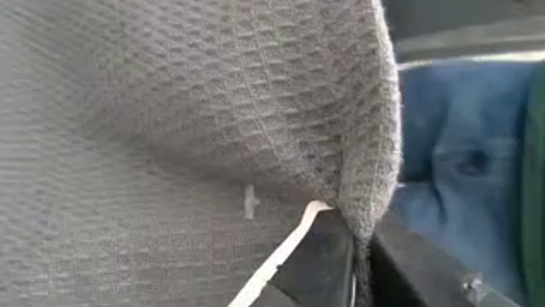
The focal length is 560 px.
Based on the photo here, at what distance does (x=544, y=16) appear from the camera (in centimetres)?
144.7

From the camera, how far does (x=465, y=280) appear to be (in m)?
0.072

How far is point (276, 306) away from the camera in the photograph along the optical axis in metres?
0.067

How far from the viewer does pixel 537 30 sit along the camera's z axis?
1451 mm

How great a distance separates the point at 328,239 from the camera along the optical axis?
8.7cm

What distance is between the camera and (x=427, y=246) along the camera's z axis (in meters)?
0.085

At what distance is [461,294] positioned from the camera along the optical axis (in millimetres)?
68
